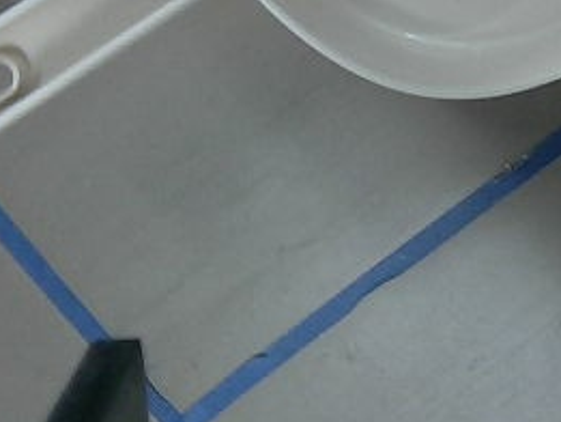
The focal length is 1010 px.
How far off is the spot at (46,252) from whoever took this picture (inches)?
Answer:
Approximately 17.4 inches.
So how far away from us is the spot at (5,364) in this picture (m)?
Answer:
Approximately 0.459 meters.
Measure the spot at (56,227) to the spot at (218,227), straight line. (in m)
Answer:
Approximately 0.069 meters.
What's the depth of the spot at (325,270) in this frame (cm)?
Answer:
Approximately 42.8 centimeters.
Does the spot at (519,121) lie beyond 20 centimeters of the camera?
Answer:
Yep.
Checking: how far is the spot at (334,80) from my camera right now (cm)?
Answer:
Approximately 40.6 centimeters.
